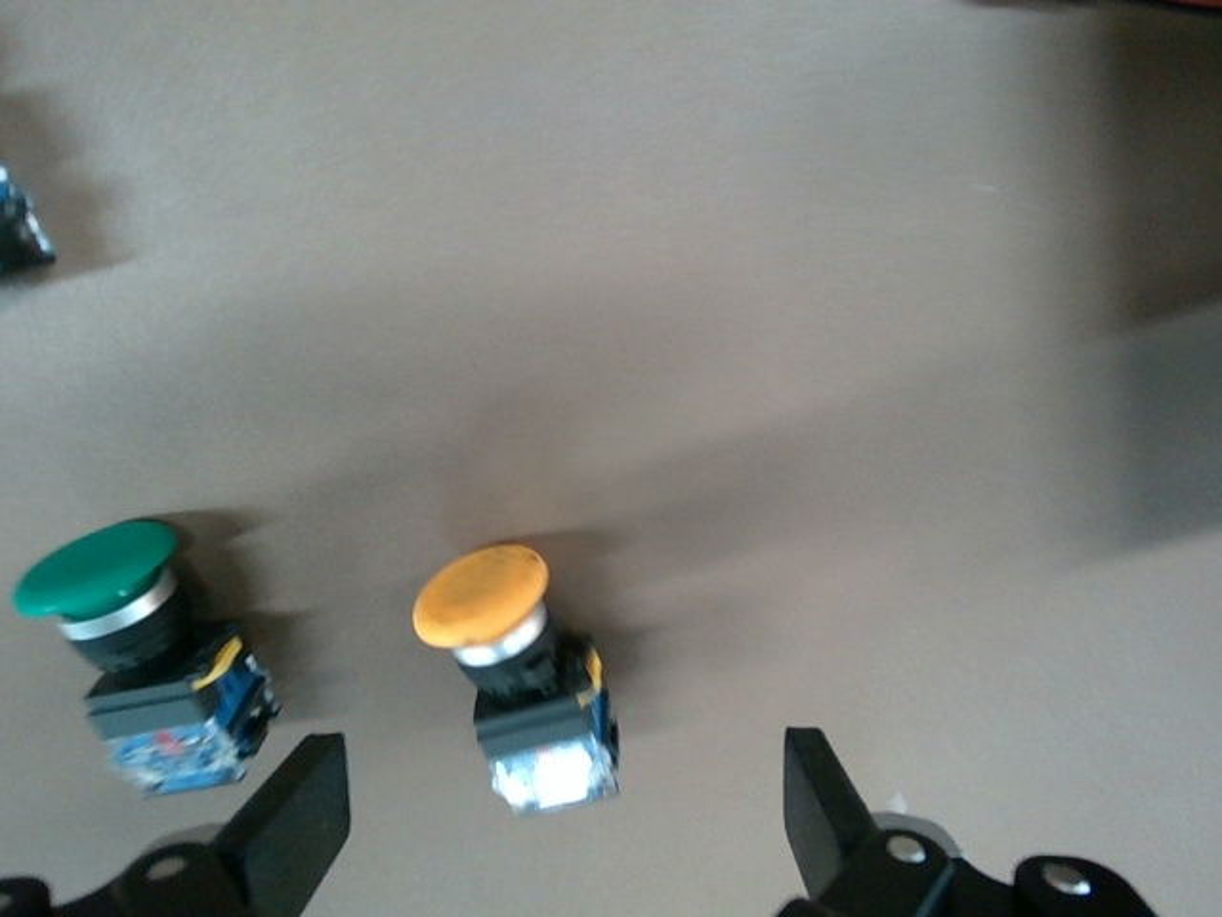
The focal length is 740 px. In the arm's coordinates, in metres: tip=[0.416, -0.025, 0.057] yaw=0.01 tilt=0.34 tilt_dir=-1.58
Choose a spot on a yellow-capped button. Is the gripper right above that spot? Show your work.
Yellow-capped button: at (489, 591)
Going straight down, the gripper lands at: (582, 583)
Error right in the image: about -0.023 m
Error up in the image: about 0.013 m
Image right, in the arm's axes = (cos(yaw), sin(yaw)) = (cos(0.01), sin(0.01)) = (1.000, 0.010)
Image up, in the arm's axes = (-sin(yaw), cos(yaw)) = (-0.010, 1.000)
Move = error right * image right + error up * image up = -0.023 * (1.000, 0.010) + 0.013 * (-0.010, 1.000) = (-0.023, 0.013) m
Goal = tip + move = (0.416, -0.025) + (-0.023, 0.013) = (0.393, -0.012) m
Length of the move = sqrt((-0.023)^2 + 0.013^2) = 0.026 m
Lined up (within 0.02 m)? 0.026 >= 0.02, so no
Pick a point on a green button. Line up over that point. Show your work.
Green button: at (96, 574)
Going straight down, the gripper lands at: (582, 583)
Error right in the image: about -0.128 m
Error up in the image: about 0.020 m
Image right, in the arm's axes = (cos(yaw), sin(yaw)) = (cos(0.01), sin(0.01)) = (1.000, 0.010)
Image up, in the arm's axes = (-sin(yaw), cos(yaw)) = (-0.010, 1.000)
Move = error right * image right + error up * image up = -0.128 * (1.000, 0.010) + 0.020 * (-0.010, 1.000) = (-0.128, 0.019) m
Goal = tip + move = (0.416, -0.025) + (-0.128, 0.019) = (0.288, -0.006) m
Length of the move = sqrt((-0.128)^2 + 0.019^2) = 0.129 m
Lined up already (within 0.02 m)? 0.129 >= 0.02, so no
